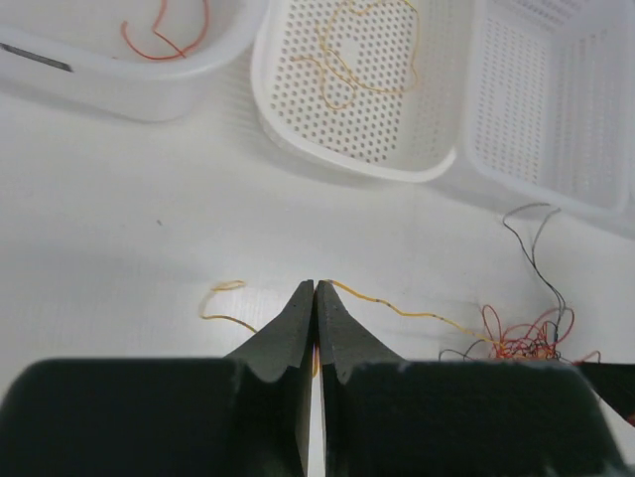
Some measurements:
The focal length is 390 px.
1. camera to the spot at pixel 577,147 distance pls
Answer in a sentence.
Measured from the camera, the spot at pixel 577,147 is 0.548 metres away.
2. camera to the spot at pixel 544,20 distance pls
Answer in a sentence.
Measured from the camera, the spot at pixel 544,20 is 0.582 metres away.
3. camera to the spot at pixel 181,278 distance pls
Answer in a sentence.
Measured from the camera, the spot at pixel 181,278 is 0.400 metres away.
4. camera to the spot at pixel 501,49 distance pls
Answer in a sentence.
Measured from the camera, the spot at pixel 501,49 is 0.575 metres away.
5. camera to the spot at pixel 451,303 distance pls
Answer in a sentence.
Measured from the camera, the spot at pixel 451,303 is 0.503 metres away.
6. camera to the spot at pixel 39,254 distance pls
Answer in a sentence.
Measured from the camera, the spot at pixel 39,254 is 0.363 metres away.
